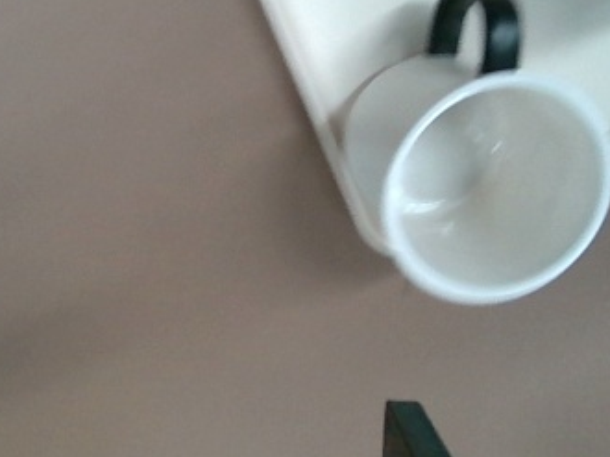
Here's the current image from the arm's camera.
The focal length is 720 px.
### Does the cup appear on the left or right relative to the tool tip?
Right.

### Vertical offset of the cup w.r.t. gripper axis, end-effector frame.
4.3 centimetres up.

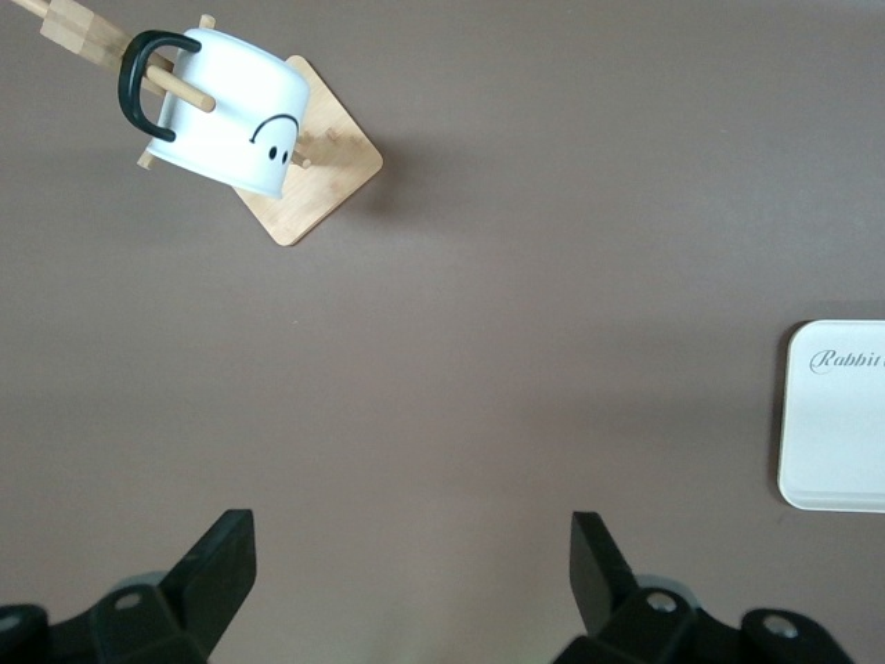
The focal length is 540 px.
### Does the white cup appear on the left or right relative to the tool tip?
Left.

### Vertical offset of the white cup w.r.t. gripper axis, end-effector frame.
17.0 centimetres up.

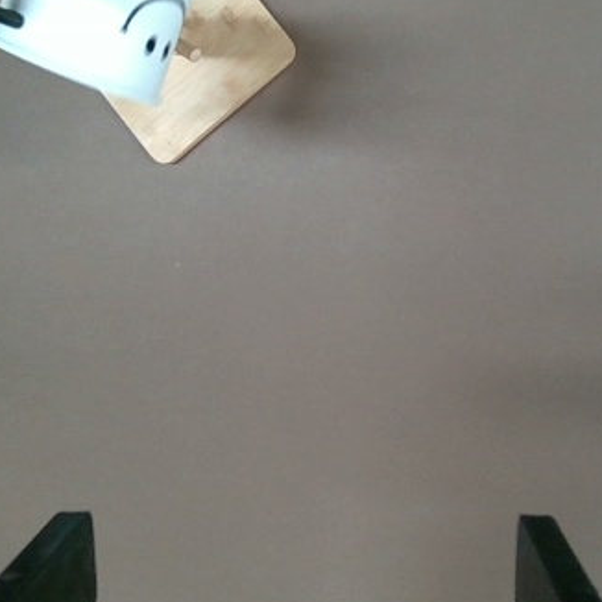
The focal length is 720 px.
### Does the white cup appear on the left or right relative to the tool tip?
Left.

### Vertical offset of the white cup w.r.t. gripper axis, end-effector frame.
16.5 centimetres up.

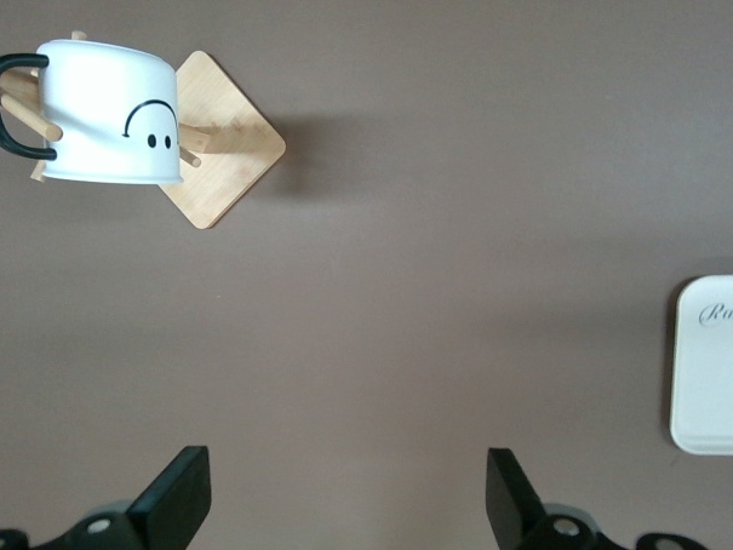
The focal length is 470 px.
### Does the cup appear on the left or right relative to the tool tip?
Left.

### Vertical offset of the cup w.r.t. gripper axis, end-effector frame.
18.0 centimetres up.

